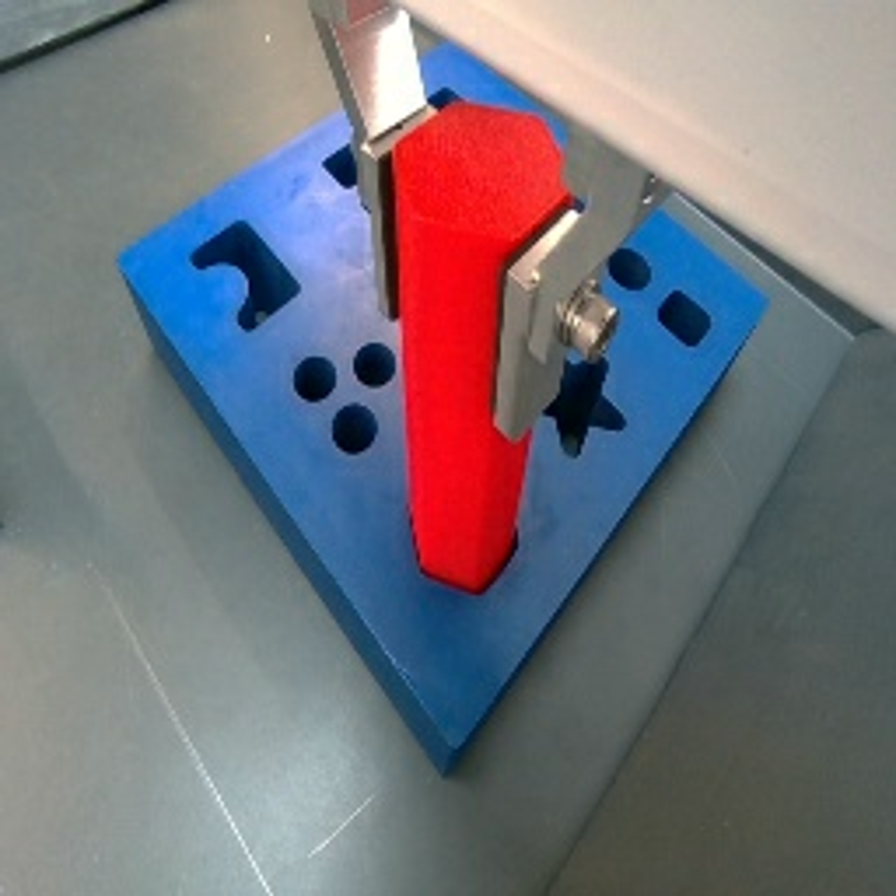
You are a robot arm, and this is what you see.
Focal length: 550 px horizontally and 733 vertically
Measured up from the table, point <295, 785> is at 0.0 inches.
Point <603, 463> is 1.9 inches above the table.
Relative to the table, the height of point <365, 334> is 2.0 inches.
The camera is 9.4 inches above the table.
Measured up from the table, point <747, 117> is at 8.0 inches.
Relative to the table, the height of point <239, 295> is 2.0 inches.
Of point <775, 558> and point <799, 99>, point <799, 99> is higher.
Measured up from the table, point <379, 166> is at 6.0 inches.
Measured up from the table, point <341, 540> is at 2.0 inches.
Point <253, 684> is 0.0 inches above the table.
